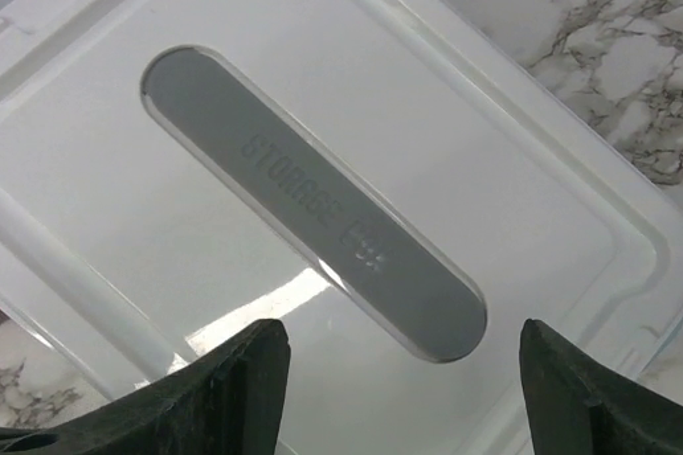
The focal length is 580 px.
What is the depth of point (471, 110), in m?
0.24
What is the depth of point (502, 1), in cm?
42.8
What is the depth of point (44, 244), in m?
0.21
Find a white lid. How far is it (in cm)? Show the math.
Location: (77, 197)
Opposite edges: (137, 385), (473, 30)
Span in the image = √((473 - 137)² + (385 - 30)²) = 489 px
Real span ≈ 18.8 cm
Depth = focal length × real span / span in the image = 580 × 18.8 / 489 = 22.3 cm
